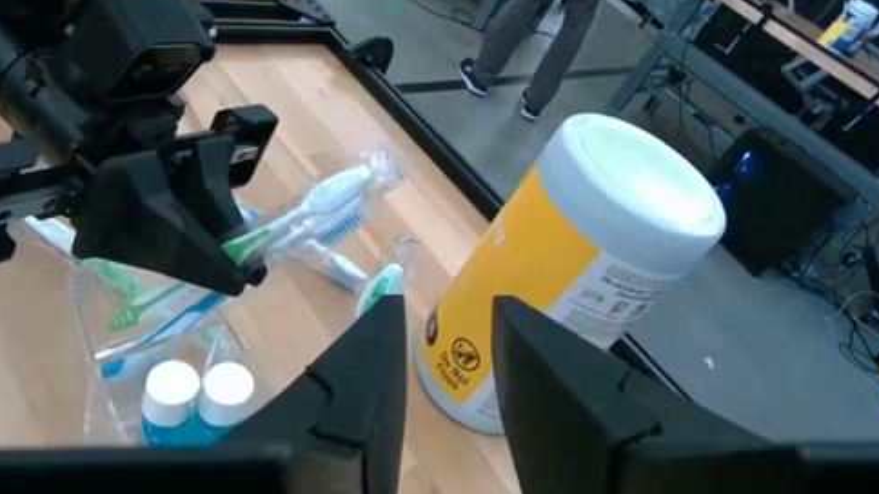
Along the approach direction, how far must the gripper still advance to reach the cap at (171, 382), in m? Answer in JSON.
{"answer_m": 0.123}
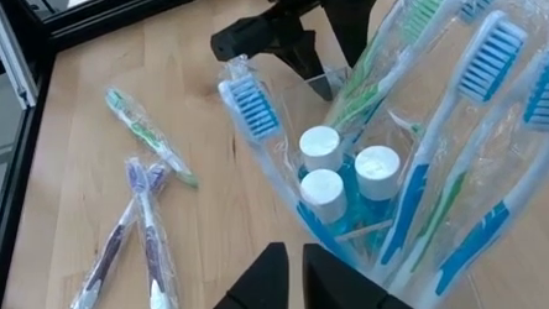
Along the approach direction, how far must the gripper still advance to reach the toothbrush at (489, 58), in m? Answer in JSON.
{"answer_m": 0.049}
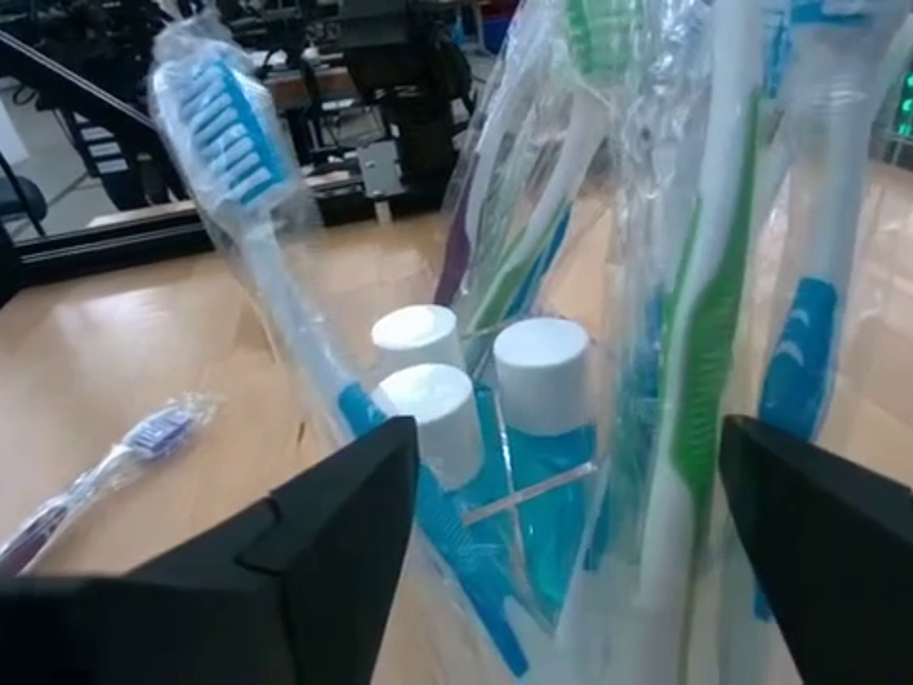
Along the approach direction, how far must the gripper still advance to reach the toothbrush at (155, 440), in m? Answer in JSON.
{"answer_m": 0.145}
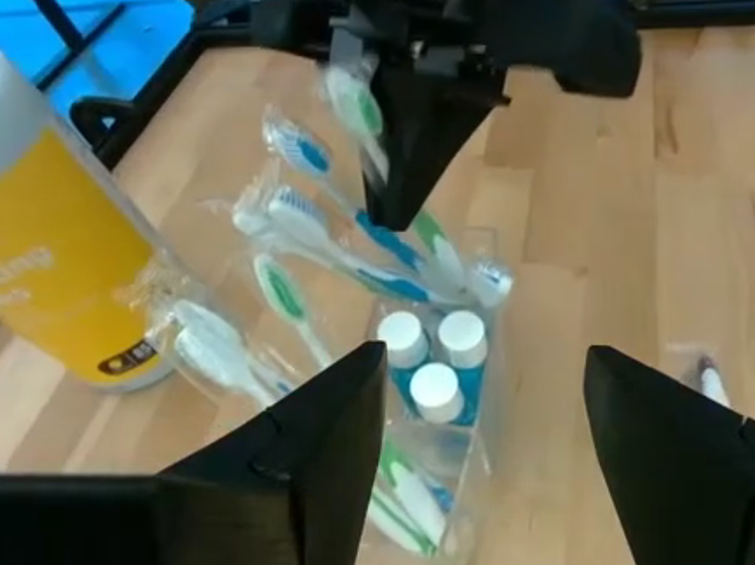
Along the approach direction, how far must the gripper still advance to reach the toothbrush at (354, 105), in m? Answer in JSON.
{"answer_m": 0.144}
